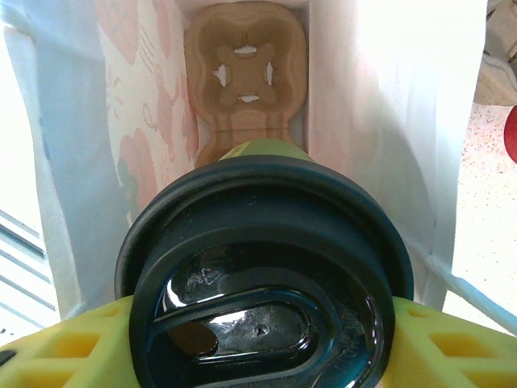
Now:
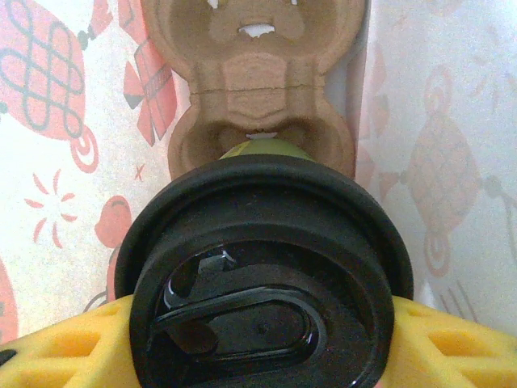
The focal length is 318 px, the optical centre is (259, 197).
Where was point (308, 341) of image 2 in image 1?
moved
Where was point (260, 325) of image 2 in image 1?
moved
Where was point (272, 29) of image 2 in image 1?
[257, 98]
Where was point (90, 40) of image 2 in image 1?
[175, 102]
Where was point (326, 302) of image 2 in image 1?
moved
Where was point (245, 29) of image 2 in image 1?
[242, 97]
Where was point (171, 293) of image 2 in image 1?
moved
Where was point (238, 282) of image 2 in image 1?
moved
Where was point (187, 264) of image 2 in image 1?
on the gripper
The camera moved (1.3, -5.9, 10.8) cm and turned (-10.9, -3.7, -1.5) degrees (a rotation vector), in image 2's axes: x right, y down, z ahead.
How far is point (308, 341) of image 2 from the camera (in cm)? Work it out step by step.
In image 1: it moved, so can't triangulate
Estimated depth ≈ 8.2 cm
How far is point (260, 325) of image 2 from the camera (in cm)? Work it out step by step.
In image 1: it moved, so can't triangulate
Estimated depth ≈ 8.2 cm
